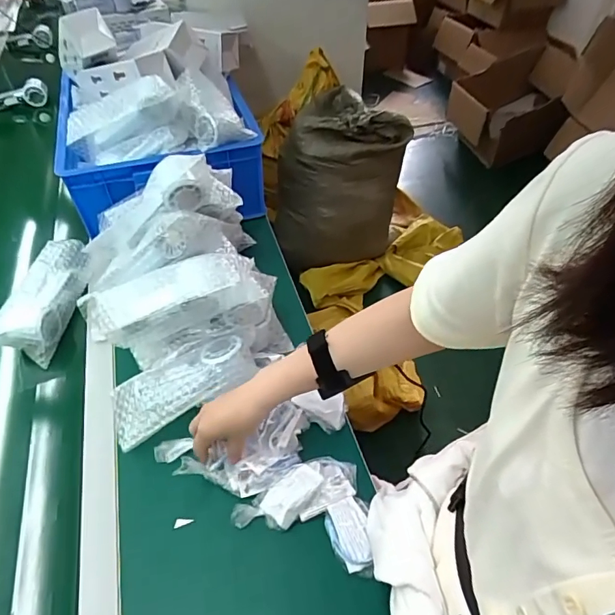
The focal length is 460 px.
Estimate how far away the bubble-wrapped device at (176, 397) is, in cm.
60.1
